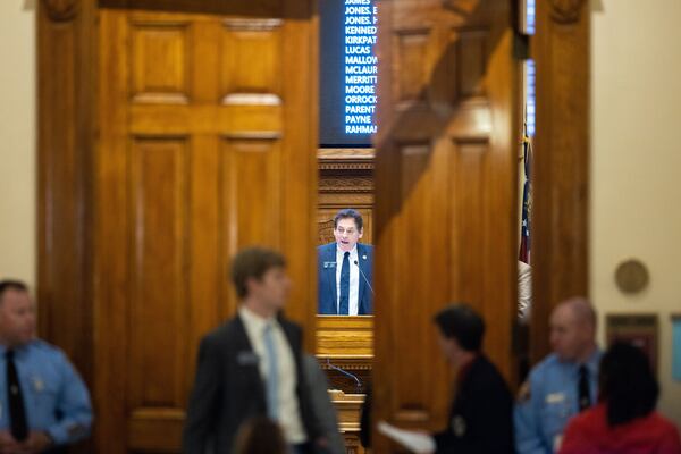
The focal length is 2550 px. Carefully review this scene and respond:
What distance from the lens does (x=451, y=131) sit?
1076 cm

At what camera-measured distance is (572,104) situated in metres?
10.4

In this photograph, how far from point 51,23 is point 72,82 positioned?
258 mm

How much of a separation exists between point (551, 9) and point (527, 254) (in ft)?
28.0

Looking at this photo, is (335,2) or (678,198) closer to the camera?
(678,198)

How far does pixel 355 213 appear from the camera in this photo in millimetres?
17828

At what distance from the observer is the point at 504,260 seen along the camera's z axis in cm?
1070

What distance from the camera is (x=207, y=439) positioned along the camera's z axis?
894cm

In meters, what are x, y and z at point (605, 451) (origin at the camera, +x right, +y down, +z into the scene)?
(0.93, 0.78, 8.92)

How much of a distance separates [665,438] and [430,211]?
2.20m

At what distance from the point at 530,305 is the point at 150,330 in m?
1.59

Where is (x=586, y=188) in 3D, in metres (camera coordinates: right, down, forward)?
(1.00, -0.15, 10.35)

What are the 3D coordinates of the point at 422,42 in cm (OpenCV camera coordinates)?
(35, -78, 1084)

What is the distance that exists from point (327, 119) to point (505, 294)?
31.9 ft

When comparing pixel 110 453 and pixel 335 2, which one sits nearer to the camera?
pixel 110 453

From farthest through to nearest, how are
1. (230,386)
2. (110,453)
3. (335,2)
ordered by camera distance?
1. (335,2)
2. (110,453)
3. (230,386)

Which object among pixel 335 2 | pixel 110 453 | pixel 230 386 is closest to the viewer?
pixel 230 386

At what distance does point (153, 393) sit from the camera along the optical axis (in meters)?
10.6

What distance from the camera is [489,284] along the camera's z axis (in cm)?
1069

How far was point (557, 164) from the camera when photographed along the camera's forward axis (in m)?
10.4

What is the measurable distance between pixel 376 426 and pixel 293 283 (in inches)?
27.8

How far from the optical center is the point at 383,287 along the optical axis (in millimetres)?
10844

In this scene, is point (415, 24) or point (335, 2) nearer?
point (415, 24)
